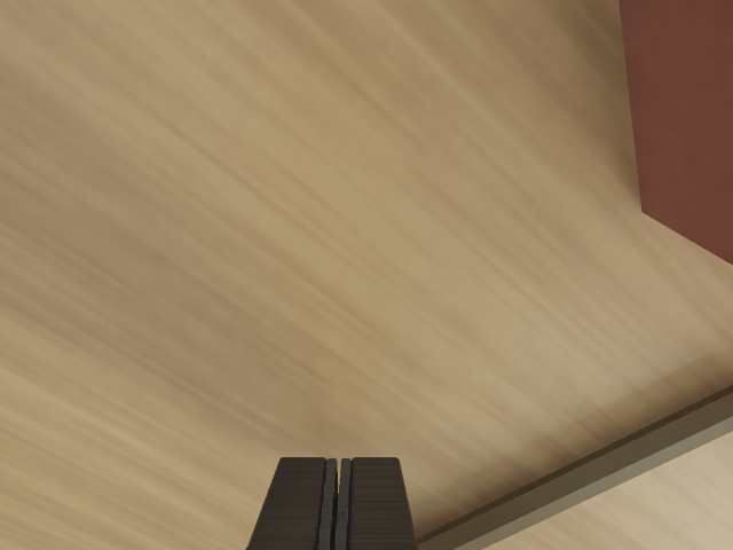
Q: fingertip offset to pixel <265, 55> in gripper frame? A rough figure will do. left by 0 inches / up by 3 inches / forward by 1 inch
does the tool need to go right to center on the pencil yep
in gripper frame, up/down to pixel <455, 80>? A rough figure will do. up by 3 inches
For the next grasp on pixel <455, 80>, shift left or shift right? right
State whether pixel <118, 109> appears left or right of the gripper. left
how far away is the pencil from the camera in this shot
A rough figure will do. approximately 4 inches
